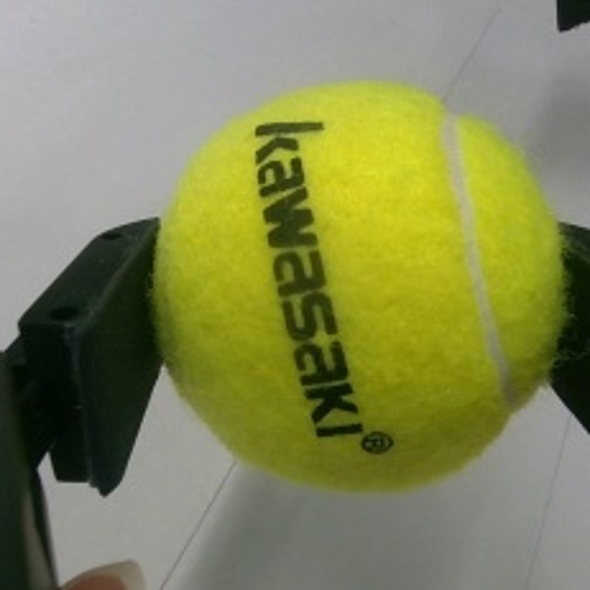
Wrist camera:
1. How wide is the yellow tennis ball, for grasping purposes? In centimeters, please. Tell me briefly.
Approximately 6.4 cm.
2. I want to know how far the yellow tennis ball is from the camera. In centimeters, please. Tell me briefly.
7.5 cm.
